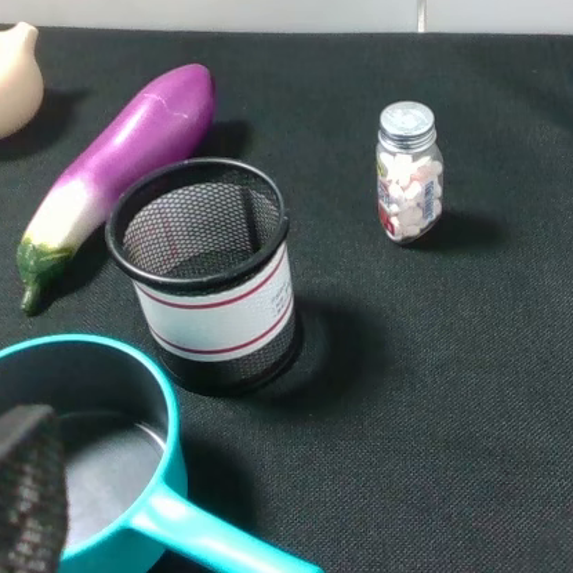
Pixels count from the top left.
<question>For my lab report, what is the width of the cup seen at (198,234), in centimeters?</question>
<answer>7.6</answer>
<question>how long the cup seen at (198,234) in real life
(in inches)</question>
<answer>4.5</answer>
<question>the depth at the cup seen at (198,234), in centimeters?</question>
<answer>43.7</answer>
